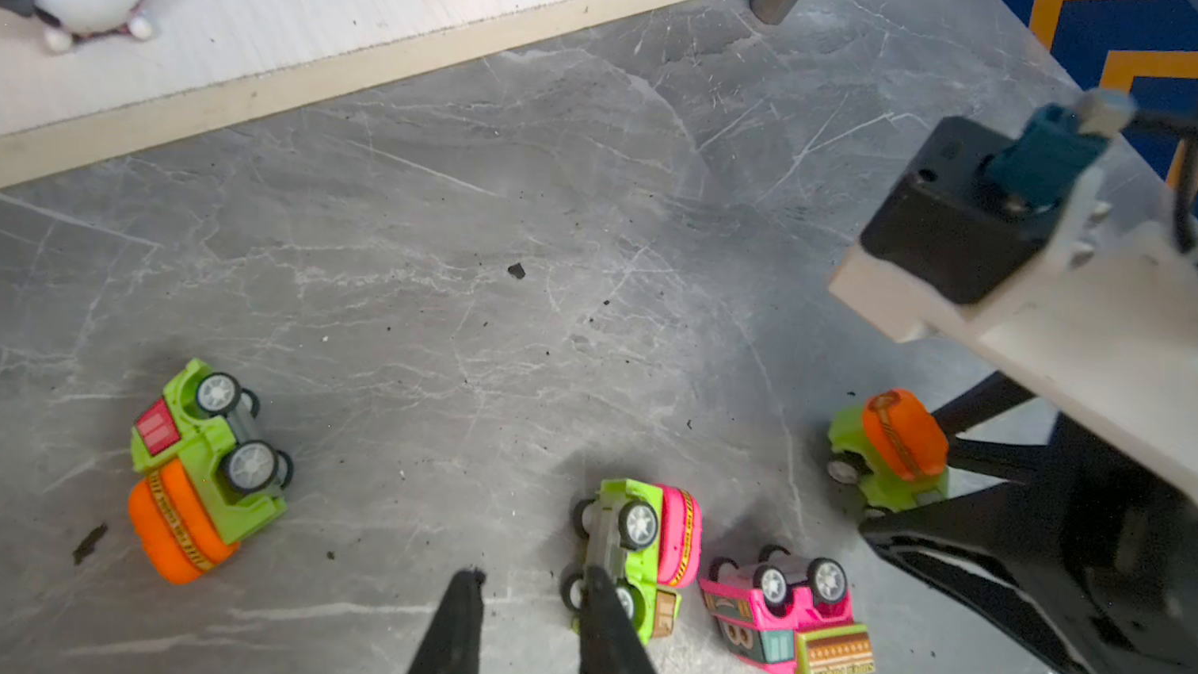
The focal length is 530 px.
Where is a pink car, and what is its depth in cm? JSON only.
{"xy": [780, 603], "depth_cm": 17.6}
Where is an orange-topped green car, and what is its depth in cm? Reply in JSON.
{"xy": [209, 493], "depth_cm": 14.4}
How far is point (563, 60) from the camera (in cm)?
27.3
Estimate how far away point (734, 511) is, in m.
0.211
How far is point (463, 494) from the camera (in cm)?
18.5
